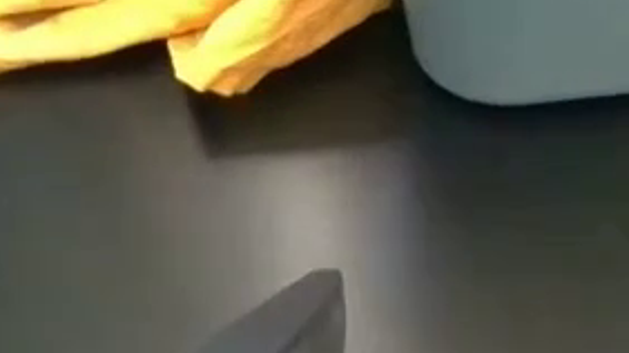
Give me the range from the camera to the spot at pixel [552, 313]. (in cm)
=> 25.7 centimetres.
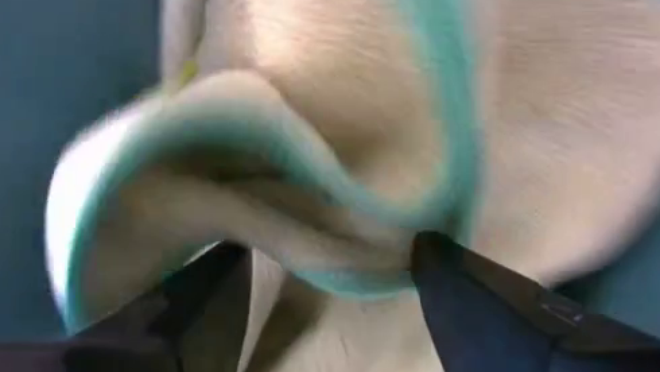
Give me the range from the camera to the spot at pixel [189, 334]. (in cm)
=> 6.0 centimetres.
